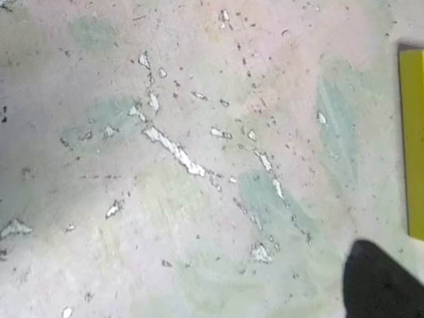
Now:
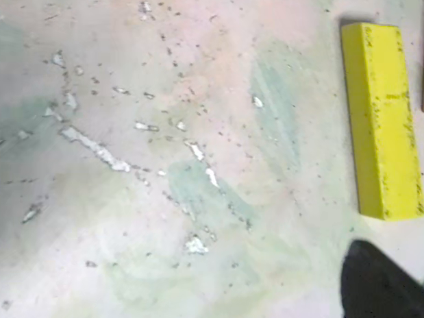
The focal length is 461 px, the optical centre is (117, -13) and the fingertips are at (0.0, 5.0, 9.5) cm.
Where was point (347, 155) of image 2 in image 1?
[400, 178]
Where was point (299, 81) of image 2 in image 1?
[360, 101]
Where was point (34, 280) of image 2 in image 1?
[114, 275]
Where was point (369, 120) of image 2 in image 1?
out of view
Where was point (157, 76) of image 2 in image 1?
[233, 84]
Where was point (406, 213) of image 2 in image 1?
out of view
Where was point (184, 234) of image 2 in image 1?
[251, 241]
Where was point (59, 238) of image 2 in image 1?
[139, 236]
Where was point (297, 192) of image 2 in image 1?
[354, 210]
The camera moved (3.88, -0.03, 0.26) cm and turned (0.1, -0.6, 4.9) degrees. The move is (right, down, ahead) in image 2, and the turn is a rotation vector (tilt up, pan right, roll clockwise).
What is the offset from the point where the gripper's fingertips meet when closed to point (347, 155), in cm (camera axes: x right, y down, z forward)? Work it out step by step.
Match in image 1: (400, 178)
Lens distortion: small
Without the rotation = (400, 178) rotated by (-0.1, 0.6, -4.9) degrees = (422, 155)
Shift in x = 422 − 347 = 75 px
Pixels from centre = 422 − 117 = 305 px
Depth = (focal length × move right − pixels from centre × move ahead) / shift = (461 × 3.88 − 305 × 0.26) / 75 = (1788.68 − 79.3) / 75 = 1709.38 / 75 = 22.8 cm
Right of the camera ≈ 11.4 cm
Down from the camera ≈ 7.7 cm
Offset = (right, down, depth) − fingertips = (11.4, 7.7, 22.8) − (0.0, 5.0, 9.5) = (11.4, 2.7, 13.3) cm
Would the fingertips close on that exact spot? no
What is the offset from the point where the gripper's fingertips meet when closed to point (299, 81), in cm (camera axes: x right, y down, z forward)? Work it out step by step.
Match in image 1: (360, 101)
Lens distortion: small
Without the rotation = (360, 101) rotated by (-0.1, 0.6, -4.9) degrees = (375, 81)
Shift in x = 375 − 299 = 76 px
Pixels from centre = 375 − 117 = 258 px
Depth = (focal length × move right − pixels from centre × move ahead) / shift = (461 × 3.88 − 258 × 0.26) / 76 = (1788.68 − 67.08) / 76 = 1721.6 / 76 = 22.7 cm
Right of the camera ≈ 8.9 cm
Down from the camera ≈ 4.3 cm
Offset = (right, down, depth) − fingertips = (8.9, 4.3, 22.7) − (0.0, 5.0, 9.5) = (8.9, -0.7, 13.2) cm
Would the fingertips close on that exact spot? no
